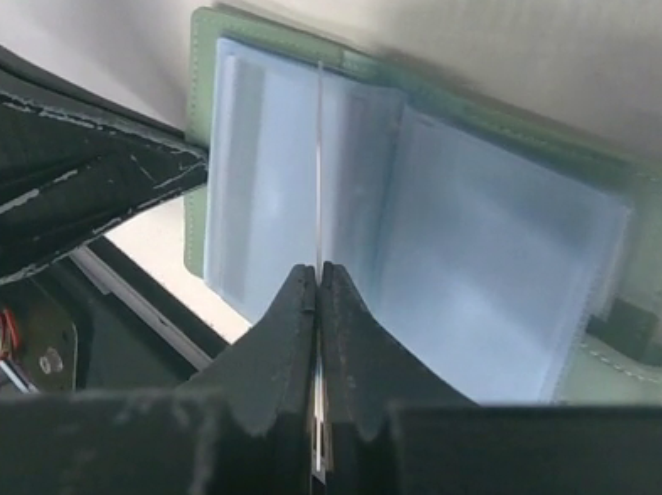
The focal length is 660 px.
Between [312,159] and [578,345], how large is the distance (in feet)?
0.286

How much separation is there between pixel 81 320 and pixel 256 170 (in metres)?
0.168

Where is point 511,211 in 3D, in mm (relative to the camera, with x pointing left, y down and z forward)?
(-43, -9, 155)

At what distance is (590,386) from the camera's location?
0.545ft

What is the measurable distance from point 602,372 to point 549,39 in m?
0.082

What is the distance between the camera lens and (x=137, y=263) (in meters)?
0.295

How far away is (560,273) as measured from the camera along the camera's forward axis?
152 millimetres

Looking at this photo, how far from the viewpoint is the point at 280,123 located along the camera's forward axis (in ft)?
0.637

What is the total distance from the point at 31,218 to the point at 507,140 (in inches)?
5.74

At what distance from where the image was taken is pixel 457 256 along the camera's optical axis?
0.170m

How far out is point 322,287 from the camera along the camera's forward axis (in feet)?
0.417

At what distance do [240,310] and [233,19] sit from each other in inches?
3.91

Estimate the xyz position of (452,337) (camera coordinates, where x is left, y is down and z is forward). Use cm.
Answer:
(-3.2, 2.4, 17.8)

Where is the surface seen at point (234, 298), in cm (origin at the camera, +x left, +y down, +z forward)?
(3.4, 1.8, 23.4)

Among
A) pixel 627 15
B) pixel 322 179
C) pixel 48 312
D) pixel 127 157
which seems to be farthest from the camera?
pixel 48 312

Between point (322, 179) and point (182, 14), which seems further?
point (182, 14)

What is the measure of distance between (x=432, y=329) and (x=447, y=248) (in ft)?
0.082

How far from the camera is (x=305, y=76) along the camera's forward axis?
0.604ft

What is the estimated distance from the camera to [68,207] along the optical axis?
21.0cm

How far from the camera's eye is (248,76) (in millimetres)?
198

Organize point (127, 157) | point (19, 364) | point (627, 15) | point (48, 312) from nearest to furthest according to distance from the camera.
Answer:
point (627, 15), point (127, 157), point (48, 312), point (19, 364)

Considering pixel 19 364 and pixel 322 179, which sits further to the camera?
pixel 19 364

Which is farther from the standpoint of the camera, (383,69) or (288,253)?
(288,253)
